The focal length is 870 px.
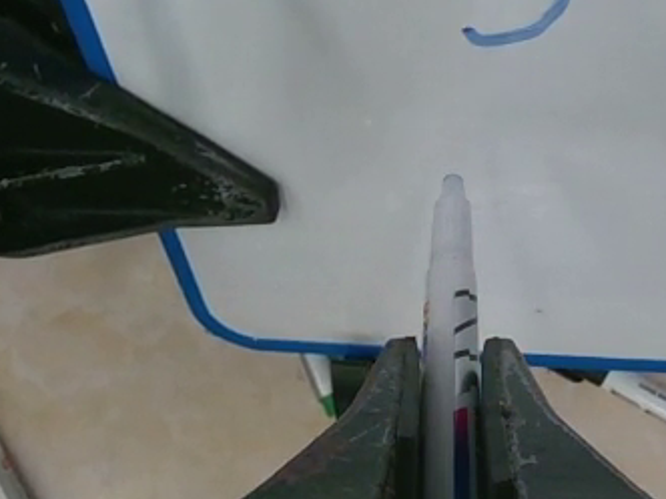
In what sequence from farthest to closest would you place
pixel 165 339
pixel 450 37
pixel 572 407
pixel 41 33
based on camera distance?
pixel 165 339, pixel 572 407, pixel 41 33, pixel 450 37

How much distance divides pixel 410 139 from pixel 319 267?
0.06 meters

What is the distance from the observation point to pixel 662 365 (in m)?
0.26

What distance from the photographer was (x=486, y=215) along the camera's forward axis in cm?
23.6

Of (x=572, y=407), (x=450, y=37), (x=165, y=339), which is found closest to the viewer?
(x=450, y=37)

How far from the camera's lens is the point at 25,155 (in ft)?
0.77

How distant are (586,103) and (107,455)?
21.8cm

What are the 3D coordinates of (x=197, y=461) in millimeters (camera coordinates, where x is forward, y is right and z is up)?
(320, -46, -75)

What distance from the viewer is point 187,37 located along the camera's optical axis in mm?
218

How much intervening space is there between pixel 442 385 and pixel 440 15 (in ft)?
0.35

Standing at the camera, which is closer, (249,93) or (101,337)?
(249,93)

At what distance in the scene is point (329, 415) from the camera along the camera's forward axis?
308 millimetres

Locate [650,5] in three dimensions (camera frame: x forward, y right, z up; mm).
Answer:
(181, 69, 54)

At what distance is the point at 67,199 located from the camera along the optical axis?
24.5 centimetres

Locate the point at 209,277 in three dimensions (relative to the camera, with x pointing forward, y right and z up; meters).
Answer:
(0.278, -0.036, -0.009)

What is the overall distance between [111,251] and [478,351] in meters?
0.23

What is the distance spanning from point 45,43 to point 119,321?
136mm

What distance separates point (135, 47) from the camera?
0.22 metres

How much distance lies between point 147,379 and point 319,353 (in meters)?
0.07

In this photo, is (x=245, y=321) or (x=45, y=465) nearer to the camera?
(x=245, y=321)

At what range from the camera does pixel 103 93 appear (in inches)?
8.79

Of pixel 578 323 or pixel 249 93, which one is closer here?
pixel 249 93

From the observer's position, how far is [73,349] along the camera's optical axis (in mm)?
338
